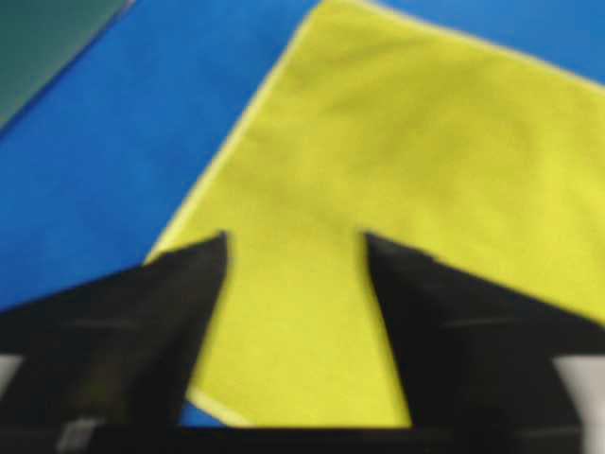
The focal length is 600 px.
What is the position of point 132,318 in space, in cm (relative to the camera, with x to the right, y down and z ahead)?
(-3.3, 2.0, 12.5)

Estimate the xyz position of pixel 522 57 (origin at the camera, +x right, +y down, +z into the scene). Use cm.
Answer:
(15.1, -10.9, 39.2)

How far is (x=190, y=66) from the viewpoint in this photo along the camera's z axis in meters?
0.39

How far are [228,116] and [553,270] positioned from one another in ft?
0.67

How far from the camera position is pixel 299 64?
1.270 ft

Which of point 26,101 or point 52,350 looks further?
point 26,101

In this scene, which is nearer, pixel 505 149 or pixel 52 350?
pixel 52 350

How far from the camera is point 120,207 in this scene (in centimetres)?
32.9

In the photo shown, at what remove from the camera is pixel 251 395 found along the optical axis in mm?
278

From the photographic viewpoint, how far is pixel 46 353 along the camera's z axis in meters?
0.09

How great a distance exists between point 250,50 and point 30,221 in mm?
174

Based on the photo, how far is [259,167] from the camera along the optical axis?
1.132 ft

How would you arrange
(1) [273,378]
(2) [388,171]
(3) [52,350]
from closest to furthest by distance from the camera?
(3) [52,350] < (1) [273,378] < (2) [388,171]

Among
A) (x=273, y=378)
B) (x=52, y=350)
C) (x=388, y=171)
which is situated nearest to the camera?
(x=52, y=350)

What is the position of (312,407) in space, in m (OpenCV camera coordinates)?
(0.009, 0.084, 0.276)

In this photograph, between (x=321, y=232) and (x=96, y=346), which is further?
(x=321, y=232)

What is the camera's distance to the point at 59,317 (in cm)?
10.1

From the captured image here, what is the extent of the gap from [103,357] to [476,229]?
25.4 cm

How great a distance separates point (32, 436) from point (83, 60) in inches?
13.44

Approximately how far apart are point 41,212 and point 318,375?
0.17 meters

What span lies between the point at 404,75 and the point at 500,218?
11.4 cm

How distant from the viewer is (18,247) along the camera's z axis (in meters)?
0.32

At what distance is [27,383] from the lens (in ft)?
0.29
